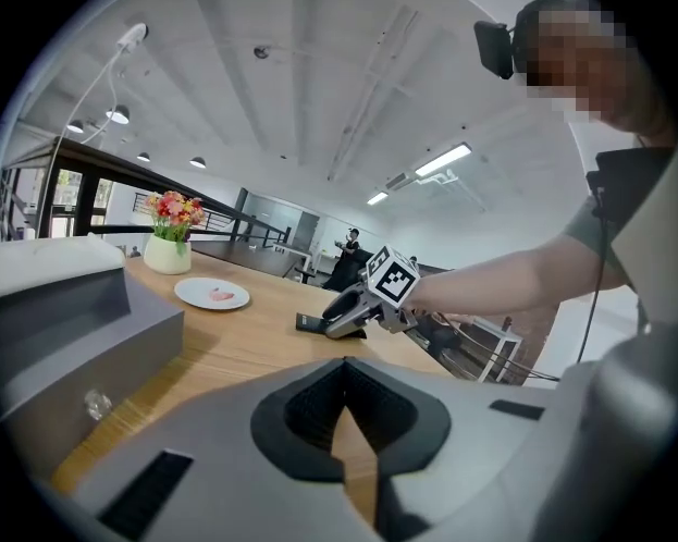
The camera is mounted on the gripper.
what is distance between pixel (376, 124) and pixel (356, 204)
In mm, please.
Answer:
Approx. 3192mm.
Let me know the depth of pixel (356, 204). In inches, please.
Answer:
Approx. 222in.
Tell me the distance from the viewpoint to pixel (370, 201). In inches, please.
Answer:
Approx. 190in.
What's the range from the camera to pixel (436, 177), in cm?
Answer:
Approx. 239cm.
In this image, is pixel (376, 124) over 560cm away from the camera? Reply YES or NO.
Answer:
NO.
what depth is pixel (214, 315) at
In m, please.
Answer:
Approx. 0.24m.
